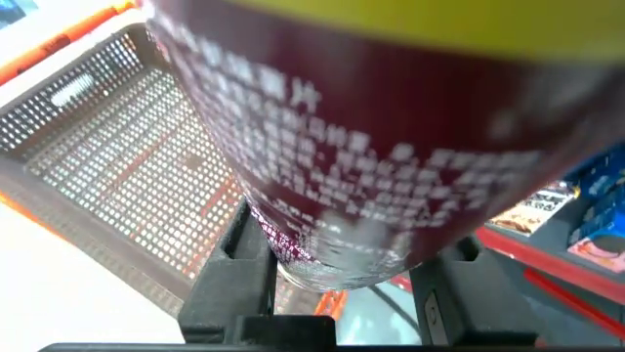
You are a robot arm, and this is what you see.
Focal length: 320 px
Q1. Which is closest to the camera between the surface at (198, 259) and the surface at (73, 165)? Reply in plain English.
A1. That would be the surface at (198, 259).

Q2. How far is the surface at (45, 213) from where the picture was taken, in m? Reply in plain English.
A2. Roughly 0.355m from the viewpoint.

Q3. Which is the more distant of the surface at (86, 37) and the surface at (612, 205)? Reply in plain English.
A3. The more distant is the surface at (612, 205).

Q4. Of the surface at (101, 105) and the surface at (580, 241), which is a longer way from the camera? Reply in plain English.
A4. The surface at (580, 241) is the farther one.

Q5. Next, the distance between the surface at (73, 165) and the surface at (45, 213). [m] Reply in plain English.
A5. About 0.144m, straight-line.

